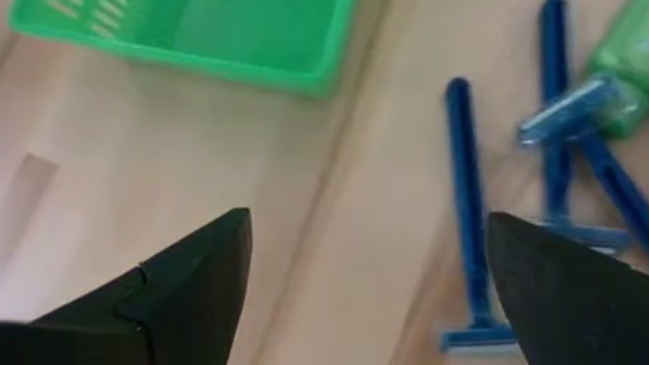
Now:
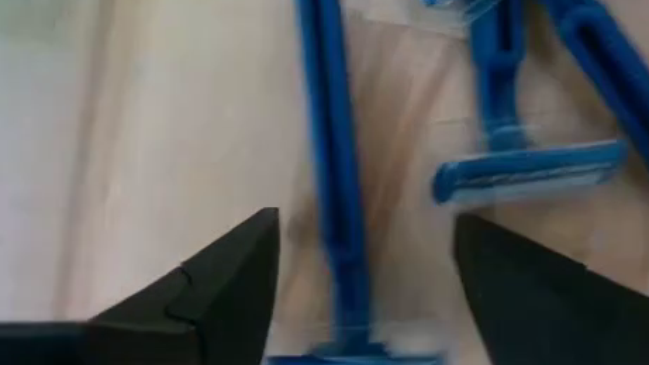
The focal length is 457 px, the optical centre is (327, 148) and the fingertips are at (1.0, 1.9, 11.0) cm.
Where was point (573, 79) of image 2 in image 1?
[602, 197]
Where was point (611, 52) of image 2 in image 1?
[620, 183]
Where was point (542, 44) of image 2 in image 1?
[586, 177]
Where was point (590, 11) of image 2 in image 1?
[610, 162]
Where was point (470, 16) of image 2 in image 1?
[545, 155]
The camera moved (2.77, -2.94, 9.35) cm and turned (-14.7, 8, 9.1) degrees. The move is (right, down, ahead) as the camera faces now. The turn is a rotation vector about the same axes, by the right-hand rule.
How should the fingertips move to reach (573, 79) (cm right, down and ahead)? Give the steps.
In image 1: (602, 197)
Lens distortion: small
With the camera's turn undone = (602, 197) rotated by (14.7, -8, -9.1) degrees = (520, 43)
Parallax in x = 520 - 573 = -53 px
Pixels from centre = 520 - 327 = 193 px
Depth = (focal length · move right - pixels from centre · move ahead) / parallax = (457 · 2.77 - 193 · 9.35) / (-53) = (1265.89 - 1804.55) / (-53) = -538.66 / (-53) = 10.2 cm
Right of the camera = (x - centre x) · depth / focal length = (573 - 327) · 10.2 / 457 = 5.5 cm
Down from the camera = (y - centre y) · depth / focal length = (79 - 148) · 10.2 / 457 = -1.5 cm
Offset = (right, down, depth) - fingertips = (5.5, -1.5, 10.2) - (1.0, 1.9, 11.0) = (4.5, -3.4, -0.8) cm
Between the fingers? no
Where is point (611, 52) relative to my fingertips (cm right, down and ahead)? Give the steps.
In image 1: (620, 183)
Lens distortion: small
With the camera's turn undone = (620, 183) rotated by (14.7, -8, -9.1) degrees = (535, 27)
Parallax in x = 535 - 611 = -76 px
Pixels from centre = 535 - 327 = 208 px
Depth = (focal length · move right - pixels from centre · move ahead) / parallax = (457 · 2.77 - 208 · 9.35) / (-76) = (1265.89 - 1944.8) / (-76) = -678.91 / (-76) = 8.9 cm
Right of the camera = (x - centre x) · depth / focal length = (611 - 327) · 8.9 / 457 = 5.5 cm
Down from the camera = (y - centre y) · depth / focal length = (52 - 148) · 8.9 / 457 = -1.9 cm
Offset = (right, down, depth) - fingertips = (5.5, -1.9, 8.9) - (1.0, 1.9, 11.0) = (4.5, -3.8, -2.1) cm
Between the fingers? no
